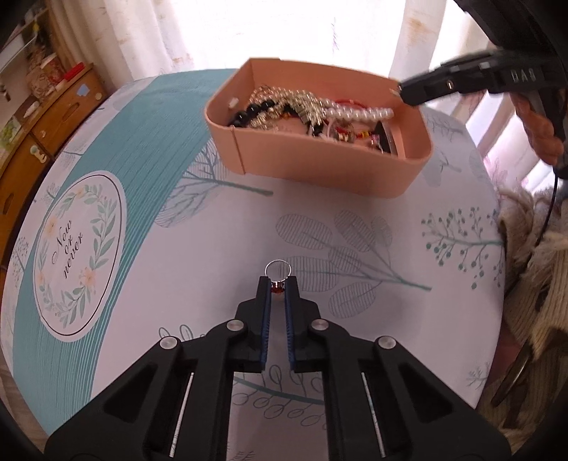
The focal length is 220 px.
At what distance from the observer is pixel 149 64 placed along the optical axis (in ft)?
1.396

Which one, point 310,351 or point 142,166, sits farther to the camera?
point 142,166

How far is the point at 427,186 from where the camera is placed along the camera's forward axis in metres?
0.163

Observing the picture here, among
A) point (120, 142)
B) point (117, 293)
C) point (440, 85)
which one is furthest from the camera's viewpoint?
point (120, 142)

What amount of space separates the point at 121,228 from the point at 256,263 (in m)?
0.131

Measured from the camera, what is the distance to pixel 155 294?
0.443ft

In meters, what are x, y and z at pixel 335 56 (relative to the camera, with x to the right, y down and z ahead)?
(0.099, -0.286, 0.284)

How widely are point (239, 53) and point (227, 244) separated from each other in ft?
1.277

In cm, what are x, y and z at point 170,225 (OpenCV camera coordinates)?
(-8.6, 0.2, 16.0)

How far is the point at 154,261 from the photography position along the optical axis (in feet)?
0.481

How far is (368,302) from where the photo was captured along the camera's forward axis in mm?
127

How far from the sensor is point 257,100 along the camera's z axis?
21.7 cm

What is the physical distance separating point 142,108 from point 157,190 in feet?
0.623

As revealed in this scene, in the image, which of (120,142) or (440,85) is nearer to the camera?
(440,85)

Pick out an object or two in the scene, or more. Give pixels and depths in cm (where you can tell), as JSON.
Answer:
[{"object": "knitted sleeve", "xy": [533, 248]}, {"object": "black cable", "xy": [553, 191]}, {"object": "leaf-print tablecloth", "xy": [213, 248], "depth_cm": 14.9}, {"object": "thin silver ring", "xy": [279, 268]}, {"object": "pink box", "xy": [320, 167], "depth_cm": 14.8}]

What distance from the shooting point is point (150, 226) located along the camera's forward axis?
0.160 meters

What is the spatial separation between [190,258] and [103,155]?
21.8 cm

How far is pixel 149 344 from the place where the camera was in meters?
0.118
